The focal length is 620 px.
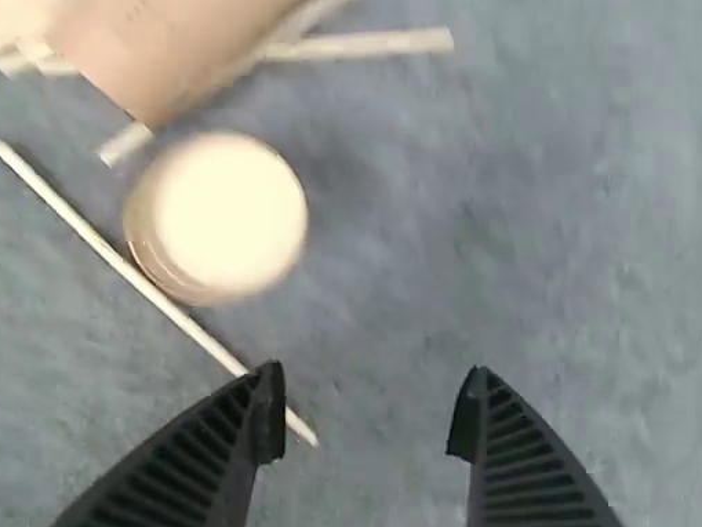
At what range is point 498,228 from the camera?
1.081ft

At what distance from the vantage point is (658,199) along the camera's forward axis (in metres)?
0.36

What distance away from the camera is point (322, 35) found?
11.64 inches

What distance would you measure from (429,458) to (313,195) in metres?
0.15

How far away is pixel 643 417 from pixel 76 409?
0.30 meters

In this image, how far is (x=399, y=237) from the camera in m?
0.31

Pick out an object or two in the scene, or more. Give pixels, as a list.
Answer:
- chopstick (142, 277)

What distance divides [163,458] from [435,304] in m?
0.23

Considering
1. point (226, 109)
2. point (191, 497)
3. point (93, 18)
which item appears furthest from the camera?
point (226, 109)

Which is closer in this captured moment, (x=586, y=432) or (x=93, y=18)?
(x=93, y=18)

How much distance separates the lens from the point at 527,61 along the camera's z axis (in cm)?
33.3

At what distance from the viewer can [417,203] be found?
0.32 meters

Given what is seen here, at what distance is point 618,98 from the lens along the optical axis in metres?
0.35

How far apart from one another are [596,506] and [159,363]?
223 millimetres

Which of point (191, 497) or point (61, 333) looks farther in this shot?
point (61, 333)

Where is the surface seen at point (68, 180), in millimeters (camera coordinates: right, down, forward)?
(-121, -36, 265)

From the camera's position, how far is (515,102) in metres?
0.33

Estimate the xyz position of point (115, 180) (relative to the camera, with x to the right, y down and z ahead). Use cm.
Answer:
(-10.3, -3.7, 27.1)
